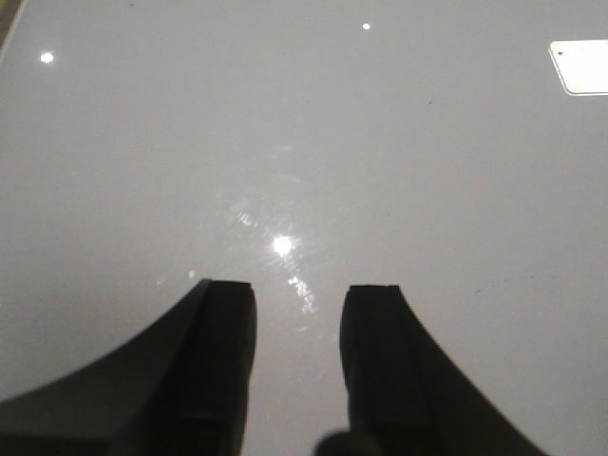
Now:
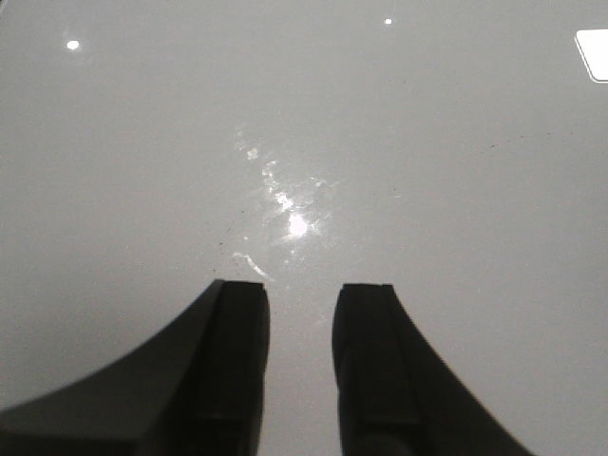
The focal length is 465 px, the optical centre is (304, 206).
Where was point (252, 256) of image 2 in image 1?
hidden
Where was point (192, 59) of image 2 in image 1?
[173, 184]
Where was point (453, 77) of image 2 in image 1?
[434, 207]
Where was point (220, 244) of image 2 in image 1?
hidden
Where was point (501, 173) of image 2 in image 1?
[483, 322]
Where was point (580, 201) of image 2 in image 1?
[561, 356]
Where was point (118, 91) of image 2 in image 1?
[98, 224]
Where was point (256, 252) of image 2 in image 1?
hidden
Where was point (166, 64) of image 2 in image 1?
[147, 190]
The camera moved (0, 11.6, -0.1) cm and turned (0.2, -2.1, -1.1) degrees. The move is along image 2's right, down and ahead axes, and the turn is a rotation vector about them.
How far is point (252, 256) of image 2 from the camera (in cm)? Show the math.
Same point in image 1: hidden, so can't triangulate
Depth by eye ≈ 32.2 cm
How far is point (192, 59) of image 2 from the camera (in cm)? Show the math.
Same point in image 1: (173, 184)
Lens distortion: small
Corrected for the turn = (173, 184) rotated by (-0.2, 2.1, 1.1) degrees = (192, 184)
Shift in y = 184 - 59 = 125 px
Pixels from centre = 184 - 206 = -22 px
Depth = (focal length * move down - pixels from centre * move ahead) / shift = (465 * 11.6 - (-22) * (-0.1)) / 125 = (5394 - 2.2) / 125 = 5391.8 / 125 = 43.1 cm
